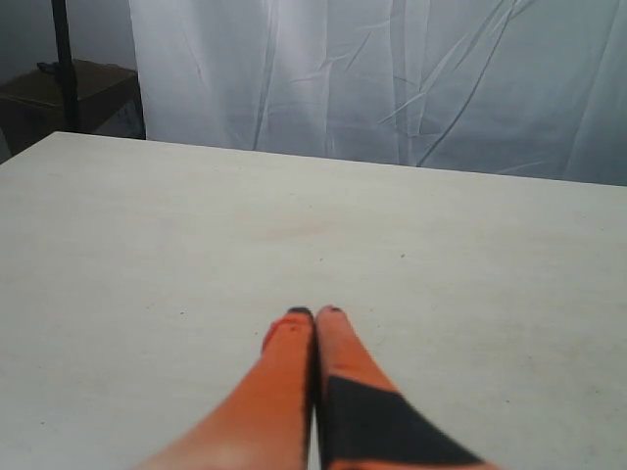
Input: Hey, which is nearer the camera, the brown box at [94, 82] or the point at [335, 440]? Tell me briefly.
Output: The point at [335, 440], by the look of it.
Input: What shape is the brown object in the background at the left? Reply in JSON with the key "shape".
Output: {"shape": "box-like"}
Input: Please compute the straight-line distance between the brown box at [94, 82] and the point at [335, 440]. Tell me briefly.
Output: Roughly 0.956 m.
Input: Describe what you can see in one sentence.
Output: My orange and black gripper fingers are in front of an empty, pale tabletop, with a translucent plastic-like sheet hanging behind it and a dark pole and a brown box at the upper left.
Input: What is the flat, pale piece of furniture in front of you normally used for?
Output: It is normally used for putting things on or working at.
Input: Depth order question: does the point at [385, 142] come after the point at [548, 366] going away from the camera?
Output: yes
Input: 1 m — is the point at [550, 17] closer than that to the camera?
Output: yes
